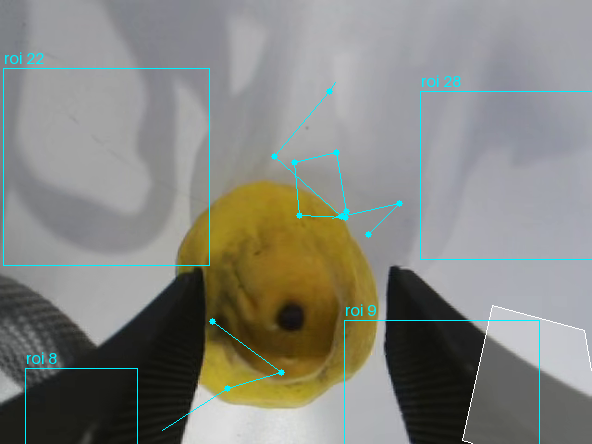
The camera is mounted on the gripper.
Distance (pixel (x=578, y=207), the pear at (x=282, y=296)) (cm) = 14.3
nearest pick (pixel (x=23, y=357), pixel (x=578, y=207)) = pixel (x=23, y=357)
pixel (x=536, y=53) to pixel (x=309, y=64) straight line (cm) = 8.9
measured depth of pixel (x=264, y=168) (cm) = 18.6
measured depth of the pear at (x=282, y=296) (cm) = 12.5
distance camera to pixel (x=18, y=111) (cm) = 17.8
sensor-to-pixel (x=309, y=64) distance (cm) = 17.7
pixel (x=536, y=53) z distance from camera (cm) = 17.9
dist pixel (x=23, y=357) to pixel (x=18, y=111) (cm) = 10.0
